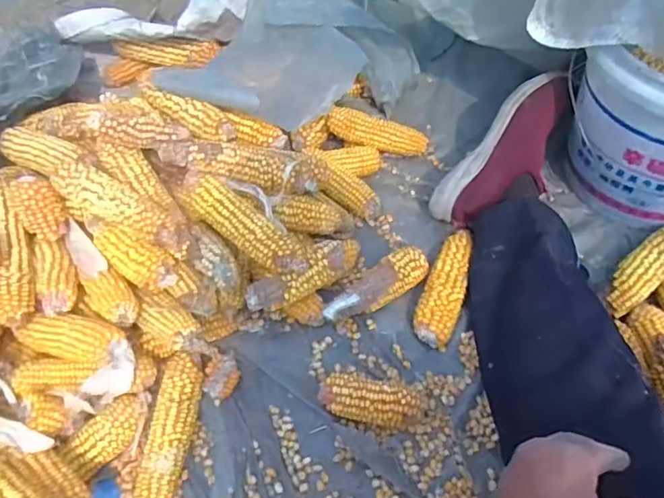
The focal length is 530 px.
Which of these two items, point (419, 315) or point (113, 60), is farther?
point (113, 60)

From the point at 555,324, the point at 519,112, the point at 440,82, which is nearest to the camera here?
the point at 555,324

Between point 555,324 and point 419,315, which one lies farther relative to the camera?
point 419,315

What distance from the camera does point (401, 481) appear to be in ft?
1.860

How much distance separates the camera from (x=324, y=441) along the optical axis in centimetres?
60.5

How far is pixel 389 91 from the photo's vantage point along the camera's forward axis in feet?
2.498

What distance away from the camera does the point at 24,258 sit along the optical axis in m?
0.605

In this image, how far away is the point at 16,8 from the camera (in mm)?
1007

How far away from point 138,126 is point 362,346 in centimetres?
38.0

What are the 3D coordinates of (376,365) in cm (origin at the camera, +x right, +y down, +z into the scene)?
(5.4, 14.3, 65.1)

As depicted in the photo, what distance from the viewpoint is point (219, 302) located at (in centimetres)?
64.2

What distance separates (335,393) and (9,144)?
542 millimetres

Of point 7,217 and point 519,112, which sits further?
point 519,112

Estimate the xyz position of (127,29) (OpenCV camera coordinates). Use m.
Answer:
(-0.322, -0.346, 0.836)

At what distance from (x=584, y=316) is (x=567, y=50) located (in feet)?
1.085

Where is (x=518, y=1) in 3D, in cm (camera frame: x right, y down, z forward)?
(21.0, -27.9, 59.7)

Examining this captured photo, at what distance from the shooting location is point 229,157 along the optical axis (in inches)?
25.84

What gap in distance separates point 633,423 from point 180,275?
48.9 cm

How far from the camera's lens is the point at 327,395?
0.597 metres

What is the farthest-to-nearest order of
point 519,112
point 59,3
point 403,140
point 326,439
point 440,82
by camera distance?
point 59,3 > point 440,82 > point 403,140 > point 519,112 > point 326,439

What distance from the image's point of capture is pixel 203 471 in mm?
601

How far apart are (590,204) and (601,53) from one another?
227mm

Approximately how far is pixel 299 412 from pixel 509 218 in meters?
0.353
